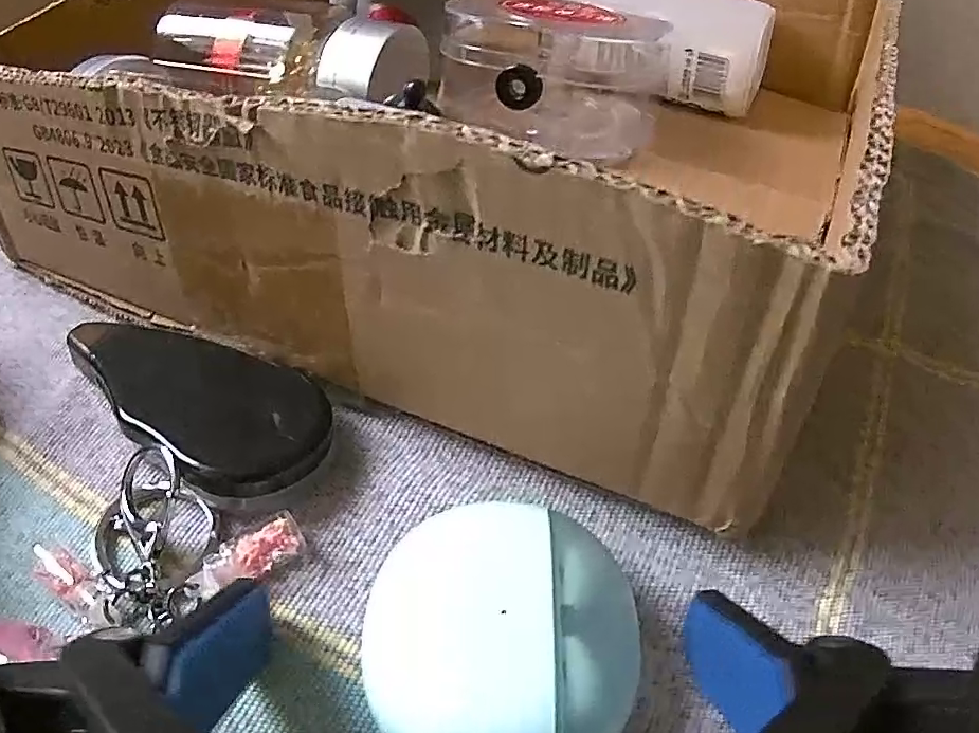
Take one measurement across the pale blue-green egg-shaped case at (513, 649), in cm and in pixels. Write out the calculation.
Physical size ≈ 5.0 cm
Edge pixels: (361, 649), (640, 649)
Size in pixels = 640 − 361 = 279 px
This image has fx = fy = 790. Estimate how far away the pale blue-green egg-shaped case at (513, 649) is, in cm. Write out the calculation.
Distance = focal length × physical size / size in pixels = 790 × 5.0 / 279 = 14.2 cm
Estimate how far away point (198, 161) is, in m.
0.160
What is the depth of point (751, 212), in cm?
23.3
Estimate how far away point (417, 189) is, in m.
0.140
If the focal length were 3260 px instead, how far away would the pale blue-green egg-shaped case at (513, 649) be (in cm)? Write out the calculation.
Distance = focal length × physical size / size in pixels = 3260 × 5.0 / 279 = 58.4 cm
